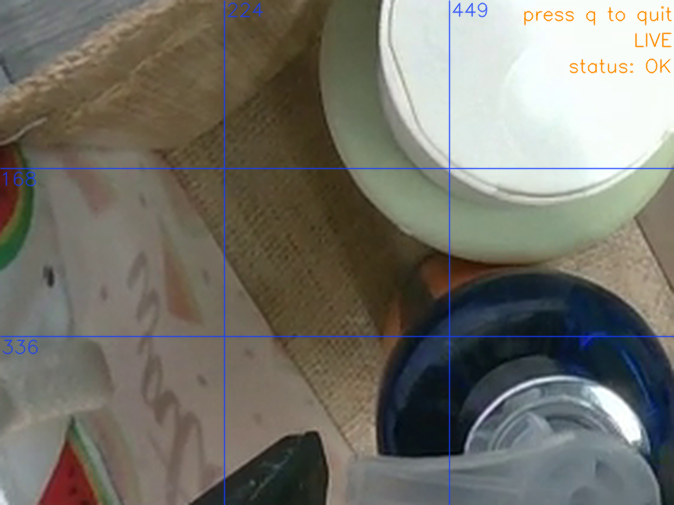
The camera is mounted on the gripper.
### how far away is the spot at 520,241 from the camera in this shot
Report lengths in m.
0.163 metres

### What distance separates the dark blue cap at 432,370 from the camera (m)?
0.153 metres

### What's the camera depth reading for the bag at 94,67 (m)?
0.148 metres

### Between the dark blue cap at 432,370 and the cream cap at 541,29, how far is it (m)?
0.056 metres

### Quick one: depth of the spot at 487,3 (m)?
0.132 metres

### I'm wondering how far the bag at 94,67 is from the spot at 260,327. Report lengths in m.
0.145 metres

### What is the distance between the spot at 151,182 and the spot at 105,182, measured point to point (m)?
0.041 metres

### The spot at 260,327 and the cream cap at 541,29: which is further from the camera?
the spot at 260,327

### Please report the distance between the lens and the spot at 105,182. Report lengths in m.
0.206 metres

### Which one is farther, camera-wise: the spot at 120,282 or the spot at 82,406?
the spot at 120,282

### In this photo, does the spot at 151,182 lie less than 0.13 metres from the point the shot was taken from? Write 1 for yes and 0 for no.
0

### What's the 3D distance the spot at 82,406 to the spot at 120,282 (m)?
0.044 metres

